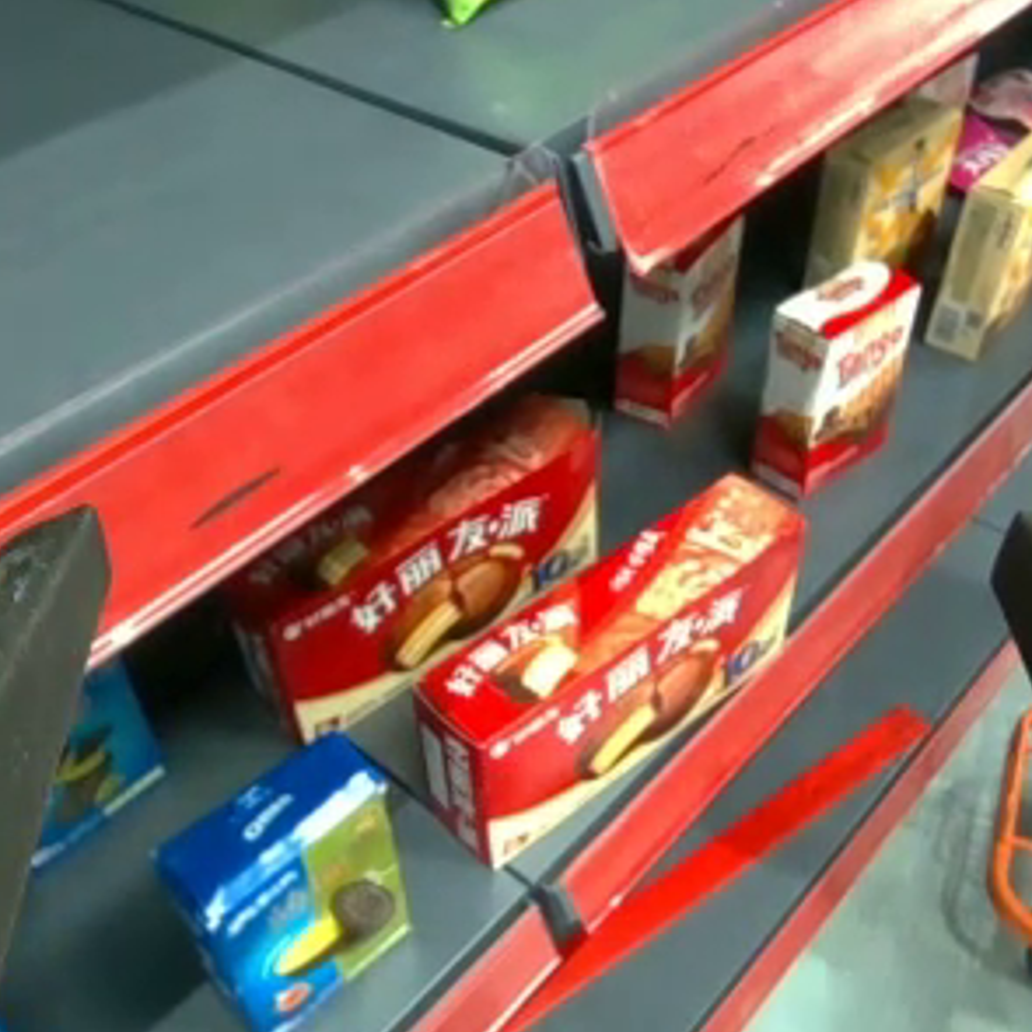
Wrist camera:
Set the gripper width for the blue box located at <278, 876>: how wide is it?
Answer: About 3.9 inches
